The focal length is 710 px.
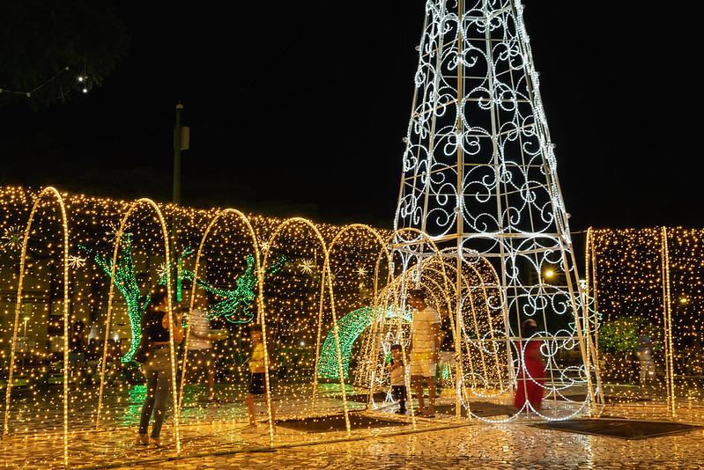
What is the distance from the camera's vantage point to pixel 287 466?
5980 mm

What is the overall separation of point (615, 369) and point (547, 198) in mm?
9726

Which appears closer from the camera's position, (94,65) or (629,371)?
(94,65)

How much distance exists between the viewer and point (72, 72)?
11469mm

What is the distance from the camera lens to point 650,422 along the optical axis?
28.6 ft

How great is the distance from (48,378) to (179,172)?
7.10 metres

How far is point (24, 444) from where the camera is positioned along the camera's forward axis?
7020 millimetres

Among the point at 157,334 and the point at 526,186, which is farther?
the point at 526,186

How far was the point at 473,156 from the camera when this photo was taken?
10.9 metres

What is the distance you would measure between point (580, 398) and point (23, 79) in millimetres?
10663

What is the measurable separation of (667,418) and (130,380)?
37.1 feet

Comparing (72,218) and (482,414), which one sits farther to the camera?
(72,218)

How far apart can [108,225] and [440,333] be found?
969 centimetres

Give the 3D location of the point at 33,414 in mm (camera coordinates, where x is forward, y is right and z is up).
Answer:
(9844, -4417, -2495)

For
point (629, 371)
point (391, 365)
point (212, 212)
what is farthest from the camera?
point (629, 371)

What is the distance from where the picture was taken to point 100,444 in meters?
7.06

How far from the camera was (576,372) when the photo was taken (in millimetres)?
20266

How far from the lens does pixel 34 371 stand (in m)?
17.4

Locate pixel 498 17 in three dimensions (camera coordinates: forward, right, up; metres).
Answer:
(10.63, 2.19, 3.26)

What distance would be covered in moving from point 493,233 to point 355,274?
10398mm

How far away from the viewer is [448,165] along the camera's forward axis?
31.4 feet

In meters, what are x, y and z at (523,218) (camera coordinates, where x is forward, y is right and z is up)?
(30.64, 7.41, 0.70)

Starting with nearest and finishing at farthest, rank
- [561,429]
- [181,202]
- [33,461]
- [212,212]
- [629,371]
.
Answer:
[33,461]
[561,429]
[212,212]
[629,371]
[181,202]
